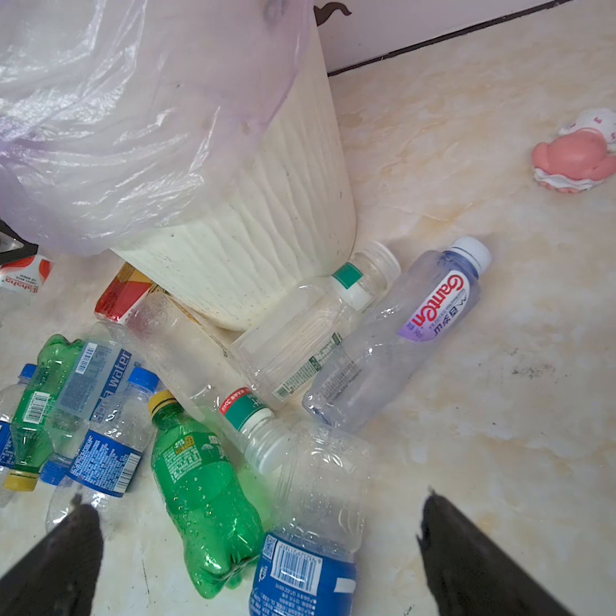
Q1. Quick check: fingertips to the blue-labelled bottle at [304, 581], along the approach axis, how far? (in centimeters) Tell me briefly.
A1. 7 cm.

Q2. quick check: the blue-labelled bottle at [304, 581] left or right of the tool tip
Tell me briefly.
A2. Hmm, right.

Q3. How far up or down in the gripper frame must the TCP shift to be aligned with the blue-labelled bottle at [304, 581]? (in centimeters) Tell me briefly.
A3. Approximately 15 cm down.

